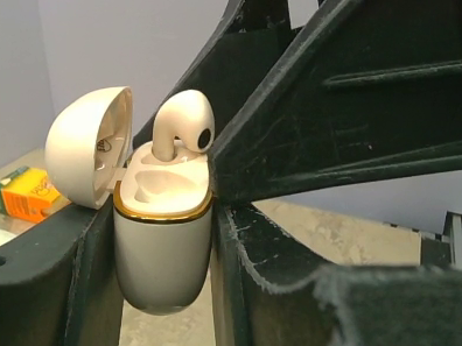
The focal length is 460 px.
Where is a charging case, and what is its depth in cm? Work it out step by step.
Pixel: (160, 198)
Edge pixels: (83, 97), (202, 285)
Span in the image = sqrt((202 - 83)^2 + (285 - 97)^2) = 222 px
Real span: about 5.0 cm
Depth = focal length * real span / span in the image = 460 * 5.0 / 222 = 10.4 cm
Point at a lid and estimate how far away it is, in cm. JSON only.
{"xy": [88, 143], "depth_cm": 9.4}
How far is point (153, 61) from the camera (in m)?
0.790
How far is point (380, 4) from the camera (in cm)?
11.2
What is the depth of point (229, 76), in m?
0.182
